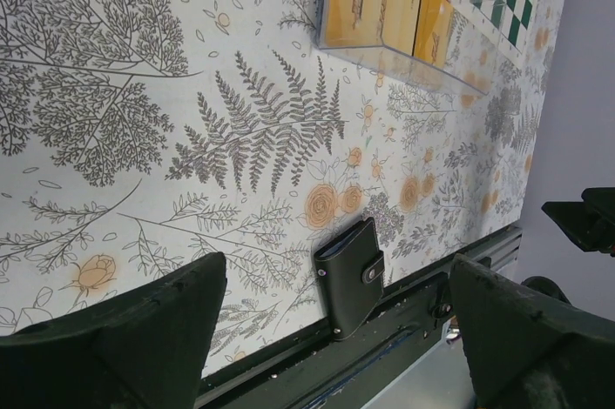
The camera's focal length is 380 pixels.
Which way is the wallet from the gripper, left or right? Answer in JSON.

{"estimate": "right"}

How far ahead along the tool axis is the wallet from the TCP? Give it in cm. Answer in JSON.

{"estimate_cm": 10.7}

